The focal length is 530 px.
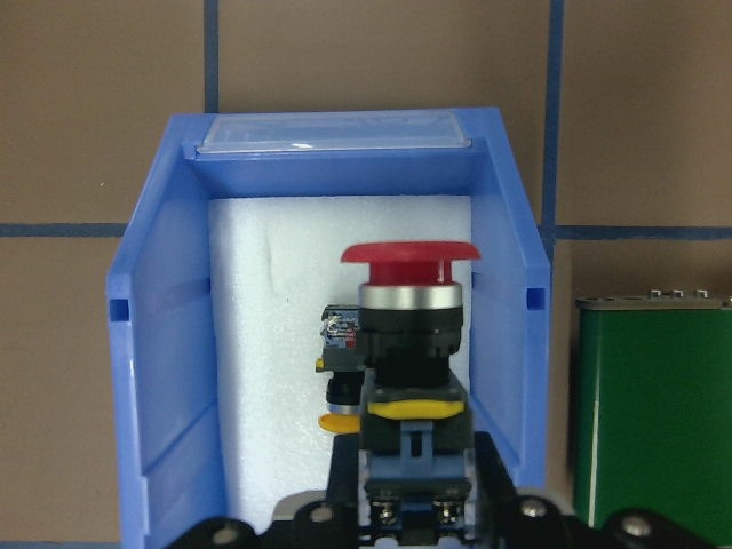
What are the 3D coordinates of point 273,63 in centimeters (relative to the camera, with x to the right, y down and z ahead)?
(-6.8, -14.8, 37.3)

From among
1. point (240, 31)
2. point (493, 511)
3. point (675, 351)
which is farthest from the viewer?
point (240, 31)

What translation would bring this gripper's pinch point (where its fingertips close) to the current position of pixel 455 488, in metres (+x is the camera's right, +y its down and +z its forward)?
(0.009, -0.005, -0.030)

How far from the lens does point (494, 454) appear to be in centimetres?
14.1

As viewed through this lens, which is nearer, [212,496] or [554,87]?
[212,496]

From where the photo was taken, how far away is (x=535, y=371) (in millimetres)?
249

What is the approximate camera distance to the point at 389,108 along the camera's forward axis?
0.38 m

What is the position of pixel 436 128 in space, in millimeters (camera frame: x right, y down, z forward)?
(39, -86, 316)

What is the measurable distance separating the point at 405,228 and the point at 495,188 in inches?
3.18

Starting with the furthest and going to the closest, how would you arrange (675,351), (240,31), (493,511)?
(240,31) → (675,351) → (493,511)

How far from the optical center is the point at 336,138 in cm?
31.4

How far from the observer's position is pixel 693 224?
1.266ft

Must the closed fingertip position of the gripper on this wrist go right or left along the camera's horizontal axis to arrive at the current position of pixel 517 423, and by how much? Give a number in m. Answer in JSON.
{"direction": "right", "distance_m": 0.060}

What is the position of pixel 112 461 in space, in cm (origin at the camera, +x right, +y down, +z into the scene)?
(-19.2, 14.0, 39.3)

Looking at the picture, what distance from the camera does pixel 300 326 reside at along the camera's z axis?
1.171ft

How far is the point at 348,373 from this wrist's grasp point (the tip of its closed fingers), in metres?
0.17

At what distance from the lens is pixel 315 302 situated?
0.36 m

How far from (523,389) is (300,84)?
10.11 inches

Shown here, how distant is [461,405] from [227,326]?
0.834 ft

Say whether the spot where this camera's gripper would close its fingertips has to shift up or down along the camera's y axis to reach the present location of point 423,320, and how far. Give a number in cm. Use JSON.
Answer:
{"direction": "up", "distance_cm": 4.6}

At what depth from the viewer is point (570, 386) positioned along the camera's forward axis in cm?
39.3

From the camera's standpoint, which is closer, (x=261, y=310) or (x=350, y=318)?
(x=350, y=318)

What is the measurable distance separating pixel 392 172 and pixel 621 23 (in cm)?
20.3

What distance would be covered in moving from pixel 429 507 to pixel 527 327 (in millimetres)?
131

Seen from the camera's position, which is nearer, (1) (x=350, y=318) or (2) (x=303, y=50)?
(1) (x=350, y=318)

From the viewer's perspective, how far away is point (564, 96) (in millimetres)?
377

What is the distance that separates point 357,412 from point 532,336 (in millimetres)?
123
